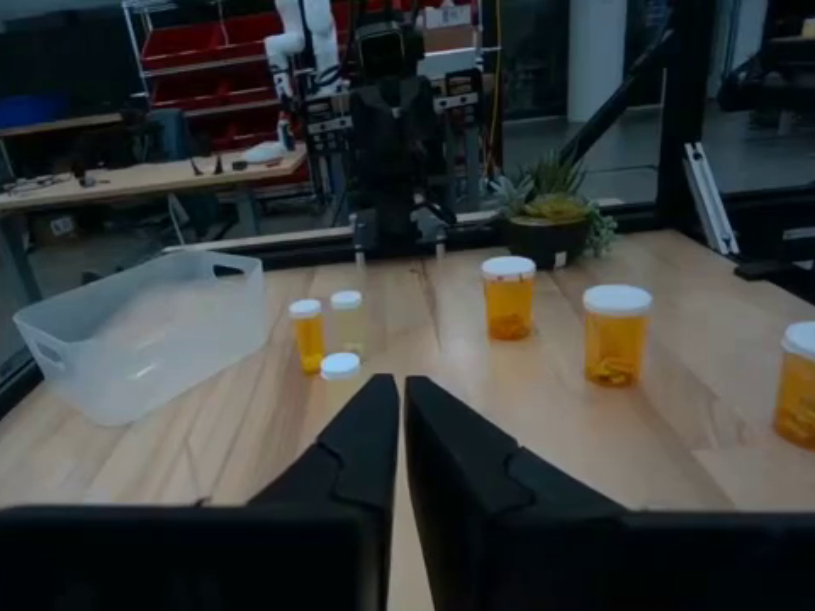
To bring the bottle at x=304, y=311 to the white cap at x=613, y=299, should the robot move it toward the left or the right side of the image?
A. right
B. left
A. right
Would a 0.2 m advance of the gripper push its fingertips past the spot where they're even with the bottle at x=304, y=311?
A. No
B. Yes
A. No
